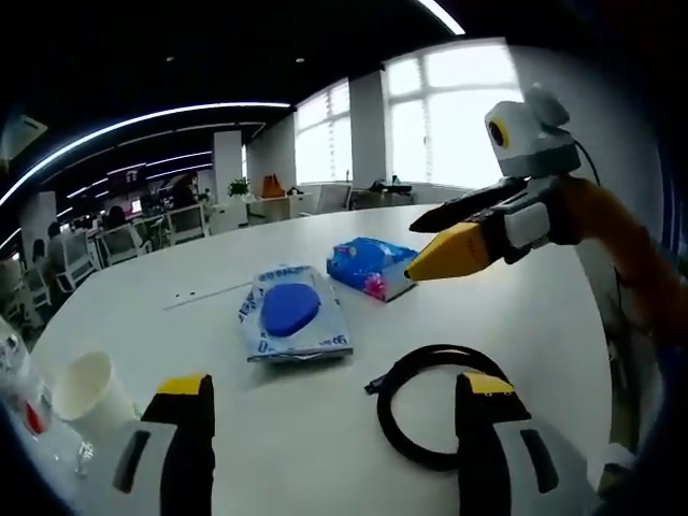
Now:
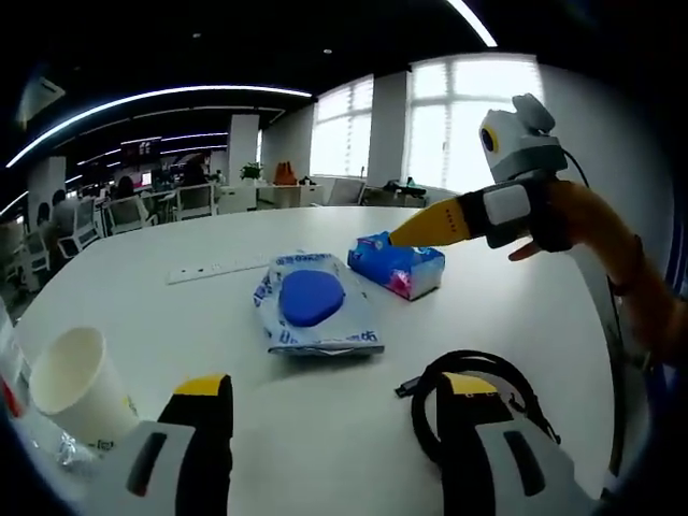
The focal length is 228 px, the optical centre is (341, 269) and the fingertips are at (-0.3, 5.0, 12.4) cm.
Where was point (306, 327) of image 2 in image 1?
[285, 336]
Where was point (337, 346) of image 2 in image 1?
[308, 351]
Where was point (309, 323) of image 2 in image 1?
[287, 332]
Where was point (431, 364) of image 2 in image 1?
[399, 361]
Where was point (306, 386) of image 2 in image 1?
[285, 390]
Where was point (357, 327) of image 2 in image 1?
[329, 332]
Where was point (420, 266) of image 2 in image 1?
[392, 267]
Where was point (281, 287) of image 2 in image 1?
[263, 302]
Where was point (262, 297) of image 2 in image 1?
[246, 313]
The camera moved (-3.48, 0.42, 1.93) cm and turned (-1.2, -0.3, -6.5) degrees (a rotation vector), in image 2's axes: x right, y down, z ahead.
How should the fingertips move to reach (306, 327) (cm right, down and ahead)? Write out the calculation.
In image 1: (285, 336)
Lens distortion: too large to triangulate
Depth ~ 22.3 cm
Right of the camera = (x - centre x) * depth / focal length = (306 - 341) * 22.3 / 228 = -3.4 cm
Down from the camera = (y - centre y) * depth / focal length = (327 - 269) * 22.3 / 228 = 5.7 cm
From the fingertips = (right, down, depth) - fingertips = (-3.4, 5.7, 22.3) - (-0.3, 5.0, 12.4) = (-3.1, 0.7, 9.9) cm
Would closing now pinch that exact spot? no
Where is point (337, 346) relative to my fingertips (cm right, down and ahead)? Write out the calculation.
In image 1: (308, 351)
Lens distortion: small
Corrected for the turn = (308, 351) rotated by (1.2, 0.3, 6.5) degrees = (301, 341)
Disparity in x = 301 - 337 = -36 px
Pixels from centre = 301 - 341 = -40 px
Depth = (focal length * move right - pixels from centre * move ahead) / disparity = (228 * (-3.48) - (-40) * 1.93) / (-36) = (-793.44 - (-77.2)) / (-36) = -716.24 / (-36) = 19.9 cm
Right of the camera ~ -0.4 cm
Down from the camera ~ 7.0 cm
From the fingertips = (right, down, depth) - fingertips = (-0.4, 7.0, 19.9) - (-0.3, 5.0, 12.4) = (-0.1, 2.0, 7.5) cm
Would closing now pinch that exact spot? no
